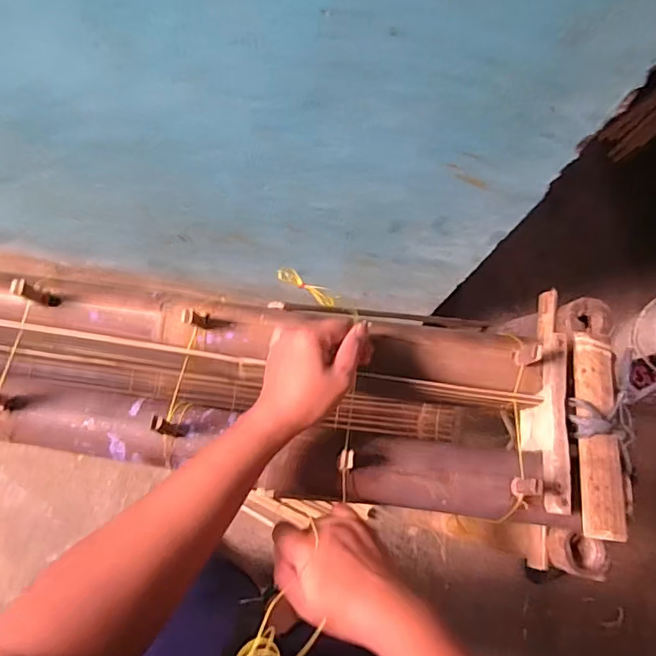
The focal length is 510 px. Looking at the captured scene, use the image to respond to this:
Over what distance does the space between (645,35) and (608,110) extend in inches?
3.75

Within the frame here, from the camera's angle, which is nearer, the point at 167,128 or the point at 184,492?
the point at 184,492

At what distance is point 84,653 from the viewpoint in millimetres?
326

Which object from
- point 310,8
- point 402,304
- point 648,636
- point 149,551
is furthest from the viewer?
point 648,636

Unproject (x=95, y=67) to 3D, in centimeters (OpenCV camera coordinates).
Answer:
(-28.5, -32.0, 60.7)

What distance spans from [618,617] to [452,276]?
1.108 m

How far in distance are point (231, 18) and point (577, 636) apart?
163.2 centimetres

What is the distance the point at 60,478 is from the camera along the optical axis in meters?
1.388

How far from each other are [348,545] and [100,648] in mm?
204

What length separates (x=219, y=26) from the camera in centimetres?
50.5

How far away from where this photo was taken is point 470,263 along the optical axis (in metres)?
0.945

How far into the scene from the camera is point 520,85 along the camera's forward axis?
496 mm

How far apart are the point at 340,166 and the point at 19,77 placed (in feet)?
1.477

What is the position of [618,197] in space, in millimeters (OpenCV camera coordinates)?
(954, -433, 1667)

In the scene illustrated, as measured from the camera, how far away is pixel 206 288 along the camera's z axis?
1.445 metres

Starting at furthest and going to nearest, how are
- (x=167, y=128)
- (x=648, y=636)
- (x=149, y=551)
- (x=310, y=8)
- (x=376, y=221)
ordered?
(x=648, y=636), (x=376, y=221), (x=167, y=128), (x=310, y=8), (x=149, y=551)

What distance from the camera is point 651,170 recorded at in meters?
1.589

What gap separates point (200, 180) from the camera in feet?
2.831

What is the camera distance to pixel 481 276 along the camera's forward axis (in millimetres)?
1899

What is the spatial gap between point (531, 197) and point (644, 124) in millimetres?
1199

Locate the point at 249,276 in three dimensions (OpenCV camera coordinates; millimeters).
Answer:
(-206, -139, 1323)

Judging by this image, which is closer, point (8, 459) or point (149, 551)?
point (149, 551)

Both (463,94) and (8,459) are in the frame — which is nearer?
(463,94)
